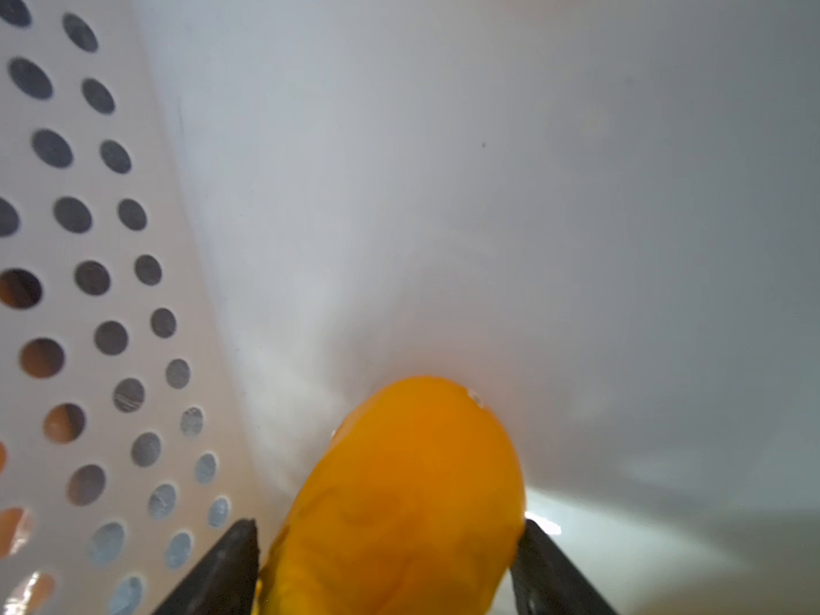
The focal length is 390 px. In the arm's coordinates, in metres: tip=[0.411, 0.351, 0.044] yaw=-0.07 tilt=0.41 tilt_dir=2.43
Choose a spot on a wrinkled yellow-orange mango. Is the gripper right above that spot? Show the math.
Wrinkled yellow-orange mango: at (391, 556)
Spot straight below the gripper: (381, 546)
Error right in the picture ≈ 0.008 m
Error up in the picture ≈ 0.016 m (as if seen from straight overhead; perspective puts the point's pixel below the landing spot)
Picture right, in the arm's axes = (cos(yaw), sin(yaw)) = (cos(-0.07), sin(-0.07)) = (0.998, -0.070)
Picture up, in the arm's axes = (-sin(yaw), cos(yaw)) = (0.070, 0.998)
Move = error right × picture right + error up × picture up = 0.008 × (0.998, -0.070) + 0.016 × (0.070, 0.998) = (0.009, 0.015) m
New position = tip + move = (0.411, 0.351) + (0.009, 0.015) = (0.420, 0.366) m
Distance to move = √(0.009² + 0.015²) = 0.017 m
Lined up (within 0.02 m)? 0.017 < 0.02, so yes
